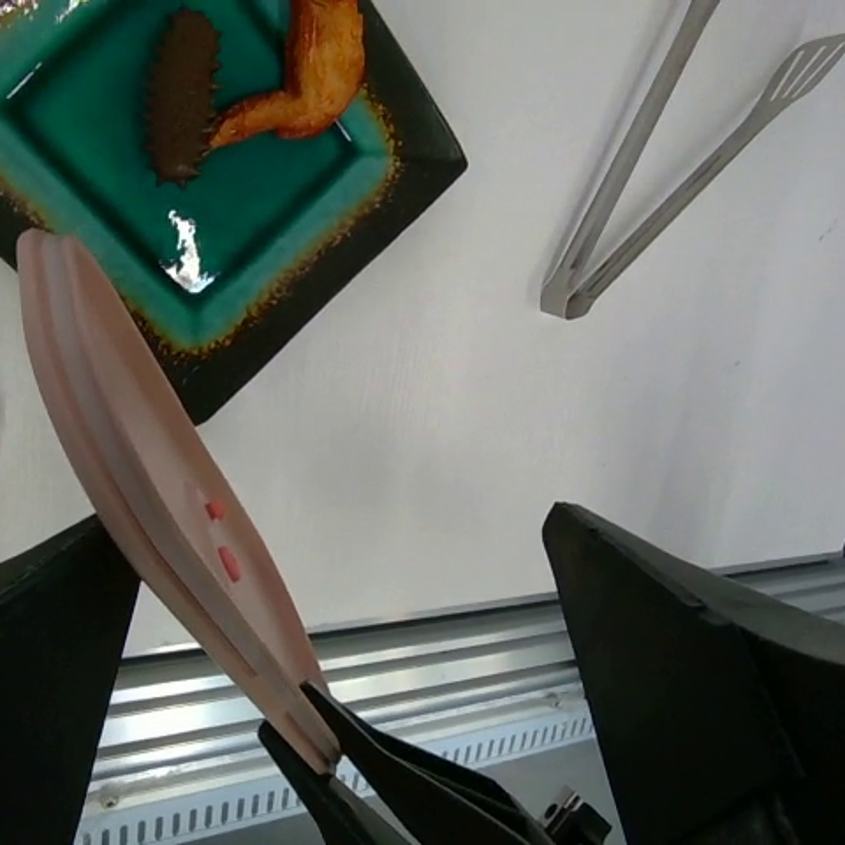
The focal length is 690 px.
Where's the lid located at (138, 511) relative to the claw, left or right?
For the lid located at (138, 511), it's left.
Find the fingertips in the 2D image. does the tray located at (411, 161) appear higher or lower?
In the 2D image, the tray located at (411, 161) appears higher than the fingertips.
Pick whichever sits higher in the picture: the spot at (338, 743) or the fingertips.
The fingertips are higher in the picture.
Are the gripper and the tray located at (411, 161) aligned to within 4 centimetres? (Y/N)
N
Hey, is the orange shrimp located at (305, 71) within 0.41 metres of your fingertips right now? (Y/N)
Y
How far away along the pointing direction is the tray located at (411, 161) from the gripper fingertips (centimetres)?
Roughly 26.2 centimetres ahead of the tips.
